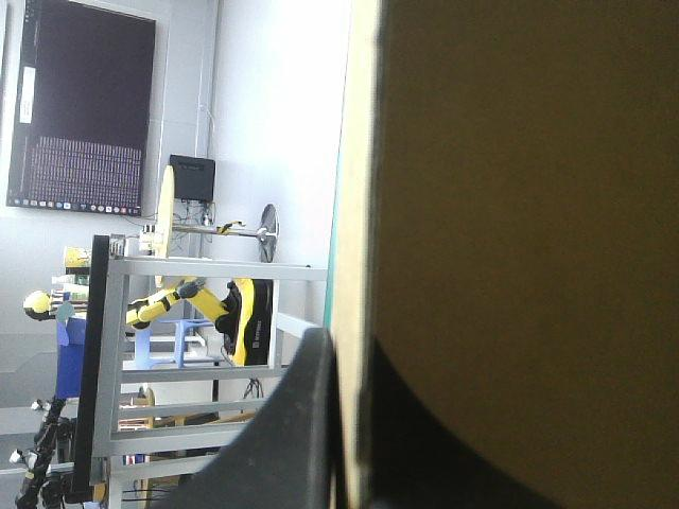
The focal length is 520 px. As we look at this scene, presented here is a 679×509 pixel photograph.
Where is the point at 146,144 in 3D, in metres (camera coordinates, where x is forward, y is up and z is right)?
(5.084, 0.808, -1.818)

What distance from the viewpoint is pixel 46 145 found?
477.8 cm

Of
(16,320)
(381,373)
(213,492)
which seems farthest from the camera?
(16,320)

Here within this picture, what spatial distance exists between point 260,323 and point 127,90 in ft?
9.384

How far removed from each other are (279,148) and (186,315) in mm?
1945

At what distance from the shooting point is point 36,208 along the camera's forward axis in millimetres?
4721

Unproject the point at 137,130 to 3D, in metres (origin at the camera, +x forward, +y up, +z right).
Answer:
(5.065, 0.937, -1.901)

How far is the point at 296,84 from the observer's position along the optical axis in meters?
3.535

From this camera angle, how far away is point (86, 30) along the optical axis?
494.7 cm

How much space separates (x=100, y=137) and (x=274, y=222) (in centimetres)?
237.4

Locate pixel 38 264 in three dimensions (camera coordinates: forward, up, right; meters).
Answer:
(4.710, -0.323, -2.637)

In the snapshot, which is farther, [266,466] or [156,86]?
[156,86]

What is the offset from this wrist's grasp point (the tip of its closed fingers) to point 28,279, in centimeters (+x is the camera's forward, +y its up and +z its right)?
(455.2, -41.9, -271.0)

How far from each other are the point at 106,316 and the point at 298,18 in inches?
102.74

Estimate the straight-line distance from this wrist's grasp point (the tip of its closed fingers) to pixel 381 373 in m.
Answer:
0.028

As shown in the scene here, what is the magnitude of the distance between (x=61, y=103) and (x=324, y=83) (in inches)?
117.54

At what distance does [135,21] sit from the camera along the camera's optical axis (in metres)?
5.110

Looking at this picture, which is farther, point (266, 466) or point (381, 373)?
point (381, 373)

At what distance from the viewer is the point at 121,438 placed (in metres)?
2.169

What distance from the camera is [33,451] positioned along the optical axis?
2573mm

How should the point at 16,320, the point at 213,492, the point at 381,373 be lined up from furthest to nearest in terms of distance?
the point at 16,320 → the point at 381,373 → the point at 213,492

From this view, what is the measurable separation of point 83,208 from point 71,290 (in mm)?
1986

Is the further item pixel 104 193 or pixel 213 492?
pixel 104 193

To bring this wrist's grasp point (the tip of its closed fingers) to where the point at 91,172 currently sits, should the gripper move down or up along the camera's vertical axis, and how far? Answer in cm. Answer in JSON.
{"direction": "up", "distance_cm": 55.3}

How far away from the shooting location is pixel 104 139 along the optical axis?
4.956 meters

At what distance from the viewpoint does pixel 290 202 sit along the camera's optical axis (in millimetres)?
3392

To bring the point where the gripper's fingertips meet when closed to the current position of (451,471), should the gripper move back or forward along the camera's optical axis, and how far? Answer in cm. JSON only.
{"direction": "back", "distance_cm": 5.5}
